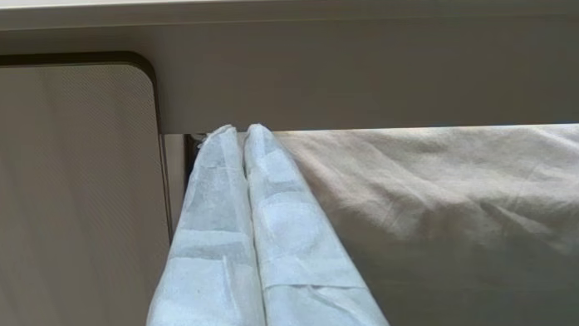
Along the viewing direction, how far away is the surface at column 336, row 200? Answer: ~65.5cm
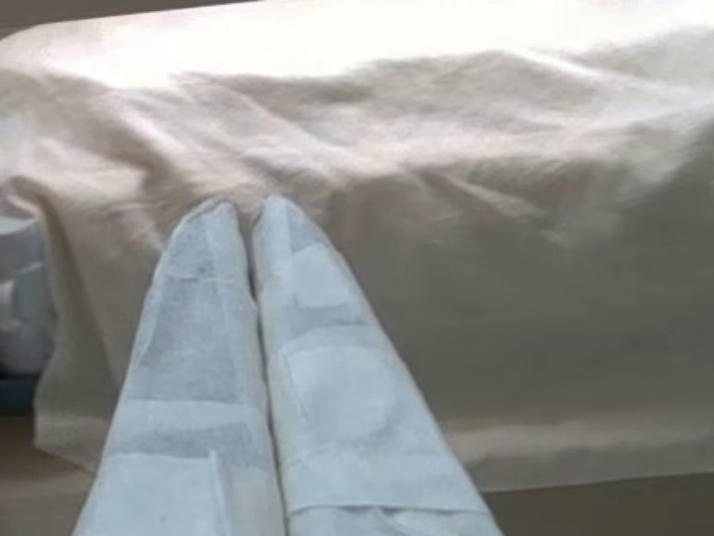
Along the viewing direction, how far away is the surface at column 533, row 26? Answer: ~83.6cm
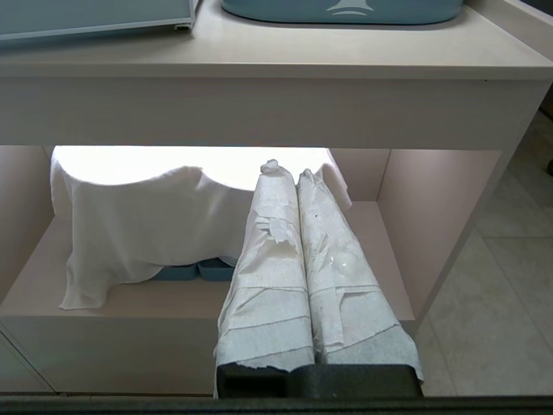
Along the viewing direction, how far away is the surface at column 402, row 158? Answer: ~80.7cm
